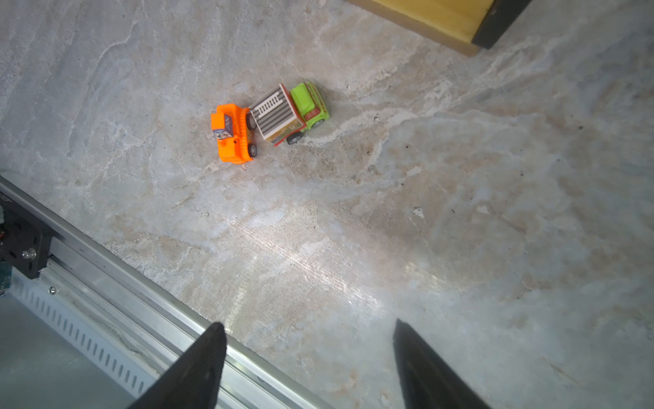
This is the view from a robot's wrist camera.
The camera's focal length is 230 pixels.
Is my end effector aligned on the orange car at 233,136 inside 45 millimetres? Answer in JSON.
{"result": false}
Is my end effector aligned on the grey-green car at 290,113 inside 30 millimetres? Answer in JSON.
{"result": false}
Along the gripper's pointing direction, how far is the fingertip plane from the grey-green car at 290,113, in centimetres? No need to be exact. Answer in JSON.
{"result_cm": 11}
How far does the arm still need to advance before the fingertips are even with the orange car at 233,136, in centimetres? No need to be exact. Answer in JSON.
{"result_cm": 13}
